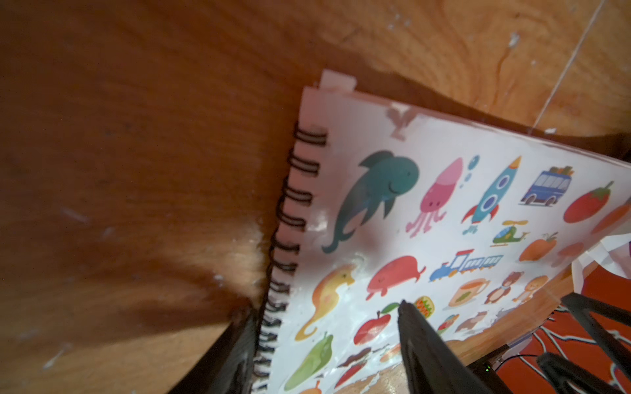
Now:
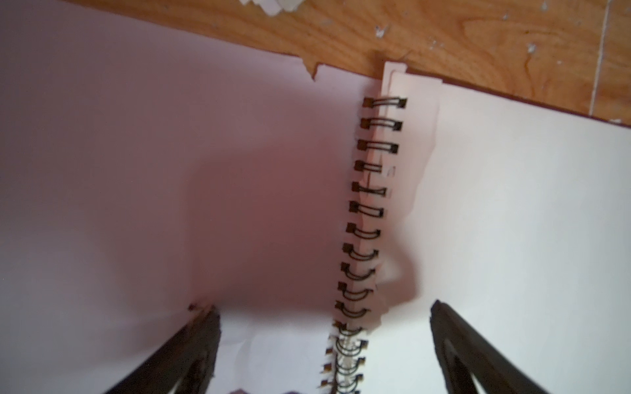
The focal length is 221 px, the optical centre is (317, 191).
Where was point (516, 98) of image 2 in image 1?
[475, 107]
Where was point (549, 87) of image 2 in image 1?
[512, 93]
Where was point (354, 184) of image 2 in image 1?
moved
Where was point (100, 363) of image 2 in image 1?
out of view
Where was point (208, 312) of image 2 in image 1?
on the gripper
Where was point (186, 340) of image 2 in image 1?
on the gripper
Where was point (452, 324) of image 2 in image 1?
on the gripper
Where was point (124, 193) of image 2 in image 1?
out of view
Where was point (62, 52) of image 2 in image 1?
out of view
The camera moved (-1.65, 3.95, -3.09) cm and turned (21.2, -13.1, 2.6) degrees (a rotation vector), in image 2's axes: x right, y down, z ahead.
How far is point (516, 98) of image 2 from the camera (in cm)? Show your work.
Match in image 1: (475, 107)
Lens distortion: small
Corrected for the turn = (475, 107) rotated by (-21.2, 13.1, -2.6) degrees = (546, 176)
Shift in y = 176 - 98 = 78 px
Pixels from centre = 176 - 191 = -15 px
Depth = (focal length * move down - pixels from centre * move ahead) / shift = (221 * 3.95 - (-15) * (-3.09)) / 78 = (872.95 - 46.35) / 78 = 826.6 / 78 = 10.6 cm
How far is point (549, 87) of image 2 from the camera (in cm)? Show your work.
Match in image 1: (512, 93)
Lens distortion: small
Corrected for the turn = (512, 93) rotated by (-21.2, 13.1, -2.6) degrees = (590, 157)
Shift in y = 157 - 87 = 70 px
Pixels from centre = 157 - 191 = -34 px
Depth = (focal length * move down - pixels from centre * move ahead) / shift = (221 * 3.95 - (-34) * (-3.09)) / 70 = (872.95 - 105.06) / 70 = 767.89 / 70 = 11.0 cm
